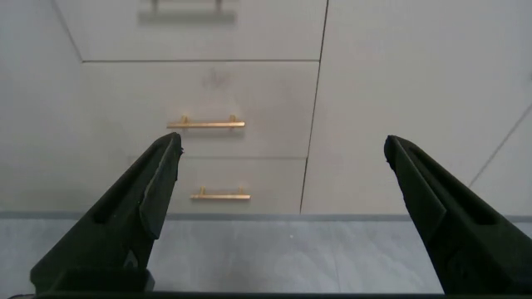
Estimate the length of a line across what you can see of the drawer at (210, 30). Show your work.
Real size ~ 41.5 cm
Opposite edges: (69, 30), (322, 30)
Size in the image = 322 - 69 = 253 px
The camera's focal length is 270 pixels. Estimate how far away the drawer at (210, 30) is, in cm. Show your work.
Distance from the camera = focal length * real size / size in the image = 270 * 41.5 / 253 = 44.3 cm
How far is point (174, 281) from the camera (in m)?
0.719
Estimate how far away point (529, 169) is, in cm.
70.9
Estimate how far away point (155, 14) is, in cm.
42.5
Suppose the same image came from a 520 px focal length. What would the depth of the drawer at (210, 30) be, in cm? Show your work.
Distance from the camera = focal length * real size / size in the image = 520 * 41.5 / 253 = 85.3 cm
